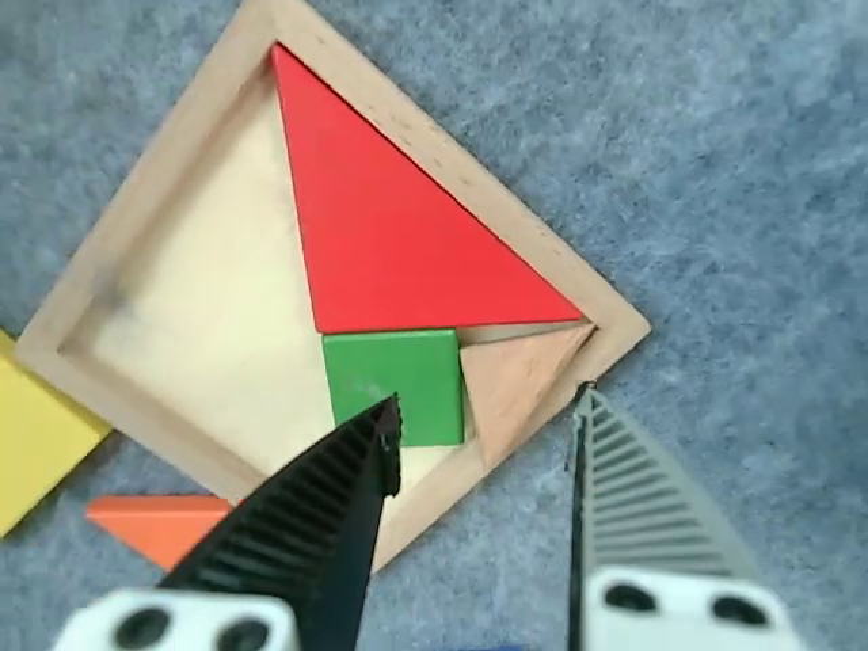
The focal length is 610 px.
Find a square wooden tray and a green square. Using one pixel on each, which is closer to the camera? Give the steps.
Square wooden tray: pixel (448, 174), depth ≈ 14.2 cm
Green square: pixel (402, 380), depth ≈ 16.3 cm
Depths: 14.2 < 16.3
Closer to the camera: square wooden tray
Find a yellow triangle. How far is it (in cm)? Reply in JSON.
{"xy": [34, 441], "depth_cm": 17.7}
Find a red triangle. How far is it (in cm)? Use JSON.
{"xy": [393, 231], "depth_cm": 14.7}
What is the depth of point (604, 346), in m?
0.16
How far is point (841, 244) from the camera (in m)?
0.15
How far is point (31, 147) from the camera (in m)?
0.15
